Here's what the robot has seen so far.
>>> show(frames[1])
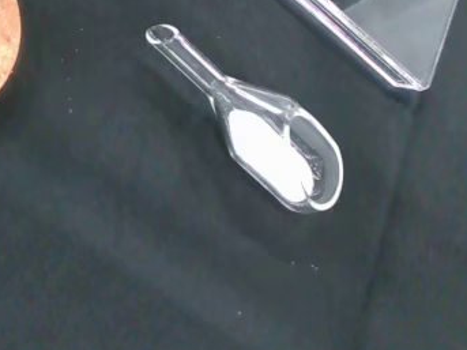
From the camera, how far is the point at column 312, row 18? Around 400 millimetres
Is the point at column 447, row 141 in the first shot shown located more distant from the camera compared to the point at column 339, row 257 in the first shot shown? Yes
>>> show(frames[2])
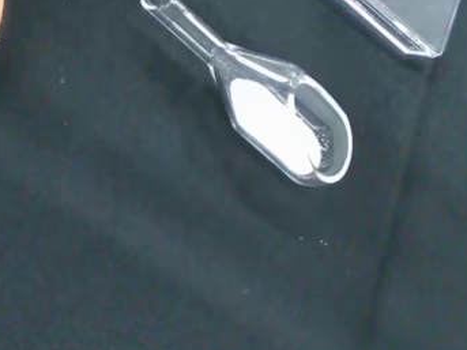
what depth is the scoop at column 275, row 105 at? Around 333 millimetres
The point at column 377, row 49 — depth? Around 393 millimetres
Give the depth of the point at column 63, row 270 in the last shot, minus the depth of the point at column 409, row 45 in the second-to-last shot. -152 millimetres
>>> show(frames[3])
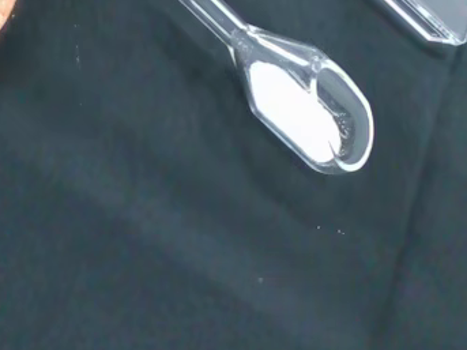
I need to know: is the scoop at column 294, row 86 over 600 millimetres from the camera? No
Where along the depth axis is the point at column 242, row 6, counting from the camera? Around 334 millimetres
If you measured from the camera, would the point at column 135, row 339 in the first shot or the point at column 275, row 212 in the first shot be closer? The point at column 135, row 339 in the first shot
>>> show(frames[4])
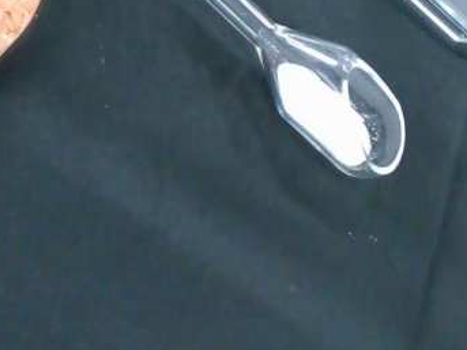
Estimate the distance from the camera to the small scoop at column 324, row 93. Around 316 millimetres
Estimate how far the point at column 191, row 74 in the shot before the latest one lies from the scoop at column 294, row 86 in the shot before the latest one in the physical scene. Around 41 millimetres
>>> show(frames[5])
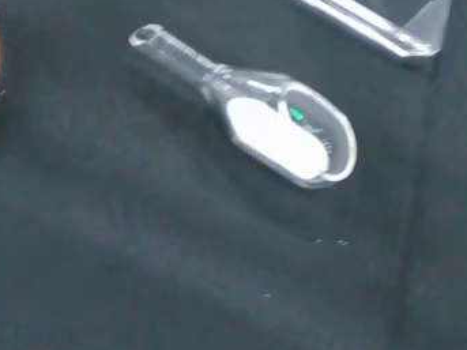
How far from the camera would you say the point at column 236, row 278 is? Around 328 millimetres
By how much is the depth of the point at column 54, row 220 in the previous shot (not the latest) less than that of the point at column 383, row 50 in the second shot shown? 139 millimetres
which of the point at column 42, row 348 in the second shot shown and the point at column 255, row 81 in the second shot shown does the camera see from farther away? The point at column 255, row 81 in the second shot shown
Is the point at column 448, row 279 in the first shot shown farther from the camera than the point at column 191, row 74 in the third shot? Yes
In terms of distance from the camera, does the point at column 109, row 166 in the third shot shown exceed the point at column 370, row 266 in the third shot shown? No
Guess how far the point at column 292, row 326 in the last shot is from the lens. Around 331 millimetres
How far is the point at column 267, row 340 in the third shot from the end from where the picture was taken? Around 308 millimetres
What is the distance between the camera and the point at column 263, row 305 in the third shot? Around 310 millimetres
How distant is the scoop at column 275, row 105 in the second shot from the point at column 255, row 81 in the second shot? Around 14 millimetres
